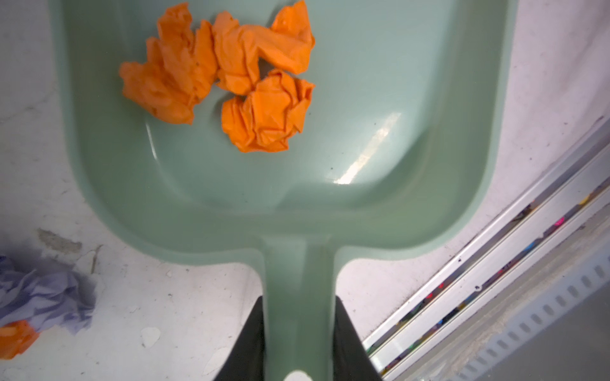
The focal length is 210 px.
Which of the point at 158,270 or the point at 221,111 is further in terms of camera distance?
the point at 158,270

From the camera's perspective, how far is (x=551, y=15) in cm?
9.6

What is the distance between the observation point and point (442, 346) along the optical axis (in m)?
0.176

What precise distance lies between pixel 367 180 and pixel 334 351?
6.9 centimetres

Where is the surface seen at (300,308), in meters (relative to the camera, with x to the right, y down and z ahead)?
(0.000, 0.039, 0.075)

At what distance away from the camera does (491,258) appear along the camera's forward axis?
0.149m

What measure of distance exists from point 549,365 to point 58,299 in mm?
378

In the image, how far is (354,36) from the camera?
90 millimetres

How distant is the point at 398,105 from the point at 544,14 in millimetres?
72

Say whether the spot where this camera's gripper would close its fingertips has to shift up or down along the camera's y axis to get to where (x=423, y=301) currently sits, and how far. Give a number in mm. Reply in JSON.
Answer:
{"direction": "down", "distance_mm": 26}

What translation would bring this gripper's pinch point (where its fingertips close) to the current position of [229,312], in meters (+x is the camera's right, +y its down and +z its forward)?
(-0.042, 0.021, 0.038)

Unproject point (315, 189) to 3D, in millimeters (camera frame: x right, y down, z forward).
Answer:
(8, 1, 107)

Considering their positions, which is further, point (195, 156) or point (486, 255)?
point (486, 255)

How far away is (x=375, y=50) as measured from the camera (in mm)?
92

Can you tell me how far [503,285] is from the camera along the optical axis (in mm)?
161

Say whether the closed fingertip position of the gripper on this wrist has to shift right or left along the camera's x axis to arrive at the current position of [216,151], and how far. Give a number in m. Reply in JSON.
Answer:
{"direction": "left", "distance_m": 0.036}

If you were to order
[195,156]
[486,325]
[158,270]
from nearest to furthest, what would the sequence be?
[195,156] → [158,270] → [486,325]

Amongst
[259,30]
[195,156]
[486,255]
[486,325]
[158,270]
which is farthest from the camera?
[486,325]

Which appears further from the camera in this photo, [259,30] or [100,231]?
[100,231]

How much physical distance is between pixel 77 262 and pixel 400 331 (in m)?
0.210

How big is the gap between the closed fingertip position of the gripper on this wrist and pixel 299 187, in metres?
0.052

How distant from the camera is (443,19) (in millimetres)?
91

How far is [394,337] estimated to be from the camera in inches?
6.54

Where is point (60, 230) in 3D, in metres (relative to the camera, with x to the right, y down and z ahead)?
(-0.114, 0.019, 0.102)

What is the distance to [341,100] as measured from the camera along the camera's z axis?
9.6 cm

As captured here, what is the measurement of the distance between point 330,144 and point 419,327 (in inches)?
6.20

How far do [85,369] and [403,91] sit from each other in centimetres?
23.7
